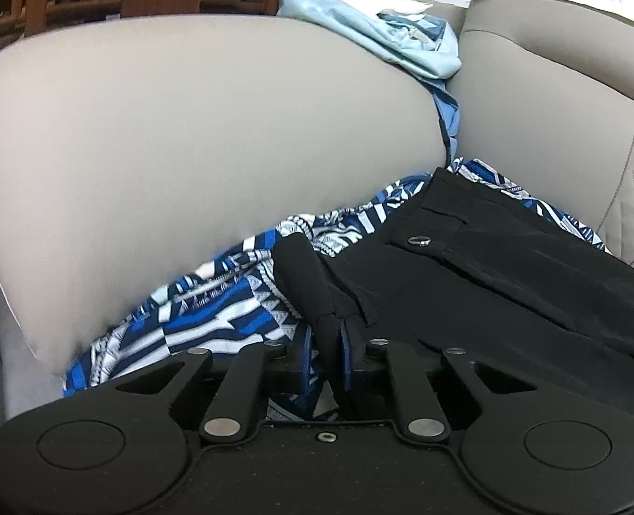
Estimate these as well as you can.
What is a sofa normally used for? A sofa is normally used for sitting or lounging on.
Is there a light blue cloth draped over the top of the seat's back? Yes, a light blue cloth is draped there.
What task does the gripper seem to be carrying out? It seems to be picking up or handling clothes on a sofa.
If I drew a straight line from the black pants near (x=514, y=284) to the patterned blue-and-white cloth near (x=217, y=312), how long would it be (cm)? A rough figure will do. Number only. 20
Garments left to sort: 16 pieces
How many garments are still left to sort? There are 16 pieces left to sort.
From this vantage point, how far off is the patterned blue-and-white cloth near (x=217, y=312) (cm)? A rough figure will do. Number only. 20
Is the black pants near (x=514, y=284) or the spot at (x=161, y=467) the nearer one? spot at (x=161, y=467)
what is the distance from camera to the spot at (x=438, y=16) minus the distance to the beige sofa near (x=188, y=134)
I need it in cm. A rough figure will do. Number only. 34
